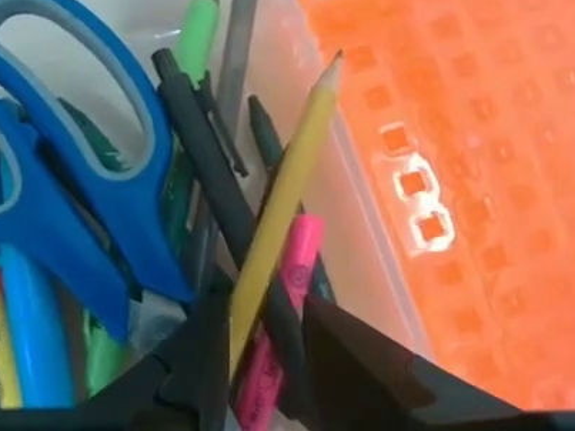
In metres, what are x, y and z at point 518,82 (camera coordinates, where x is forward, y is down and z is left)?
(0.191, -0.050, -0.087)

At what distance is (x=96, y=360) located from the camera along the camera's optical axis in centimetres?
11.8

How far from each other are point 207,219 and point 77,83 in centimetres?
7.1

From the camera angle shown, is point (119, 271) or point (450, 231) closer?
point (119, 271)

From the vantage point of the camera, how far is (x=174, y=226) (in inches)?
4.95

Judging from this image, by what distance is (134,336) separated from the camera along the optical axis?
0.380ft

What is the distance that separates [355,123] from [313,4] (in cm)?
4.9

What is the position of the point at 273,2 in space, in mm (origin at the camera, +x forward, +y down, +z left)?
(174, -78, 6)

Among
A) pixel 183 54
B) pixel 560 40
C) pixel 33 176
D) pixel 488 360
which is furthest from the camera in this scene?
pixel 560 40

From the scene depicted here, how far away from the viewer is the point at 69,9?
0.120 meters

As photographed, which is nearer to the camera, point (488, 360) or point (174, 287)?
point (174, 287)

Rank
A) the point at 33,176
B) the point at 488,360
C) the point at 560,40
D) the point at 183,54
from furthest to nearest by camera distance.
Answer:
1. the point at 560,40
2. the point at 488,360
3. the point at 183,54
4. the point at 33,176

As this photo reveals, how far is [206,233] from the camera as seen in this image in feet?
0.420

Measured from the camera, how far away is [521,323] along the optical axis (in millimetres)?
172

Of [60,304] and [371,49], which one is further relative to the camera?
[371,49]

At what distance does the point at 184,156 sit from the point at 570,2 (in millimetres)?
172

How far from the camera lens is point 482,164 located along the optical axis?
18.1 centimetres

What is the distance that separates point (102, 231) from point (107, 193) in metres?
0.012

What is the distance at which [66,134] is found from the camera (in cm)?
11.3

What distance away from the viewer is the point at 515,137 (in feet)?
0.612

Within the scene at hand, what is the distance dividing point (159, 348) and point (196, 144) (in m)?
0.066

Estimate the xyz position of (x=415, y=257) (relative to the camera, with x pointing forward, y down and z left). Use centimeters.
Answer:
(16.9, 1.5, -4.4)

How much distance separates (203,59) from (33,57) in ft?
0.205
